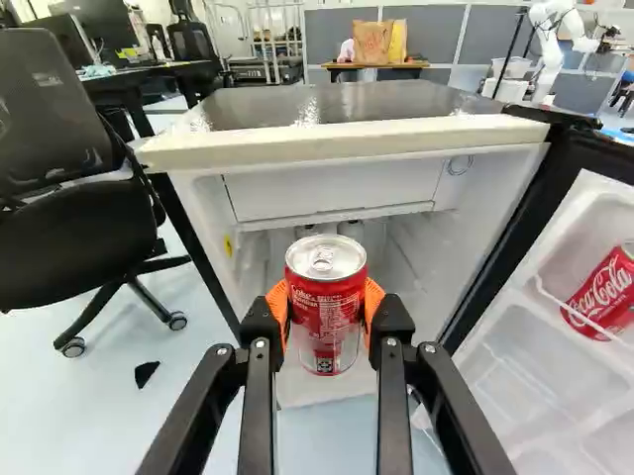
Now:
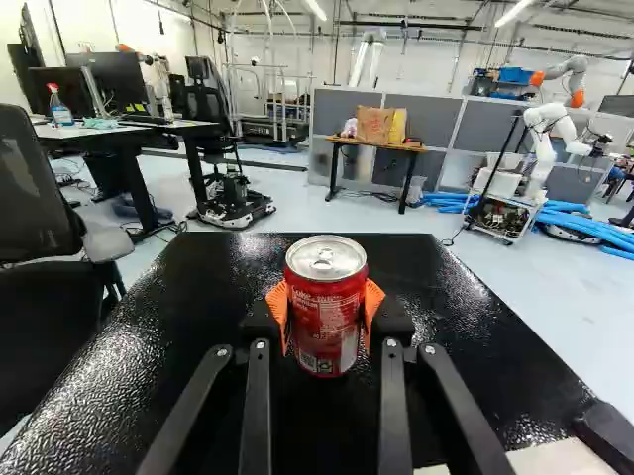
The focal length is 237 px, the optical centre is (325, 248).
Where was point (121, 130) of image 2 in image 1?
[122, 73]
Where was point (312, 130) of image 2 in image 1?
[306, 60]
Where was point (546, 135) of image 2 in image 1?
[553, 33]
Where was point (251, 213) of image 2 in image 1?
hidden
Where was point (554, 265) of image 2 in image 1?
hidden
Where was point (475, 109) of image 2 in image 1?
[480, 14]
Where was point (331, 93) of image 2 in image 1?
[322, 13]
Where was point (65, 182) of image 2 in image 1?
hidden
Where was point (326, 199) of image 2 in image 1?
hidden
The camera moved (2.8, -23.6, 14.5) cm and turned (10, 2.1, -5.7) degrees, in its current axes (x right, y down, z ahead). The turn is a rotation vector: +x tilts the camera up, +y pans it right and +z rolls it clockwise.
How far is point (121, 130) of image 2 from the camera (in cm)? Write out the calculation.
Same point in image 1: (122, 73)
Lens distortion: too large to triangulate
Estimated depth ≈ 146.2 cm
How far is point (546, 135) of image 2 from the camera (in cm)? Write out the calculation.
Same point in image 1: (553, 33)
Lens distortion: too large to triangulate
Estimated depth ≈ 192.4 cm
